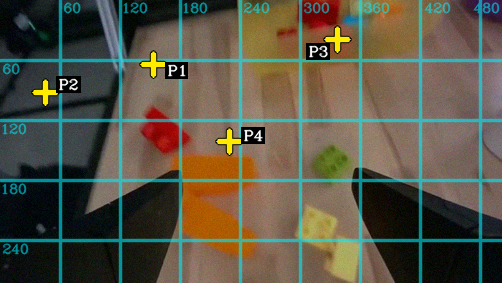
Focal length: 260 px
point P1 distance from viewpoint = 43.6cm
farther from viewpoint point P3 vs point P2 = Point P2
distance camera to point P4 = 33.2cm
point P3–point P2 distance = 219.0cm
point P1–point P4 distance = 21.7cm
